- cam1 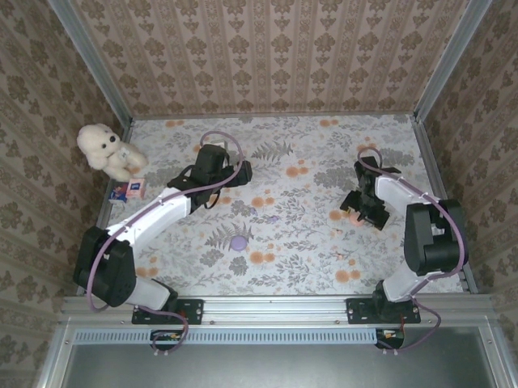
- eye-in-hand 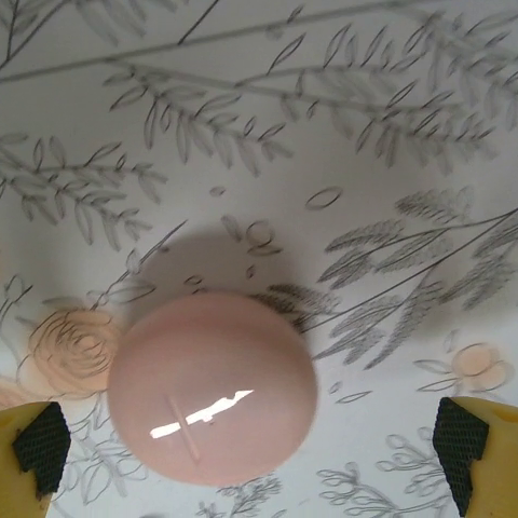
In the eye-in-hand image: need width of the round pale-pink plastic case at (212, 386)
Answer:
about 5.0 cm
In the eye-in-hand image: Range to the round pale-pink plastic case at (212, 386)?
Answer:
about 9.3 cm
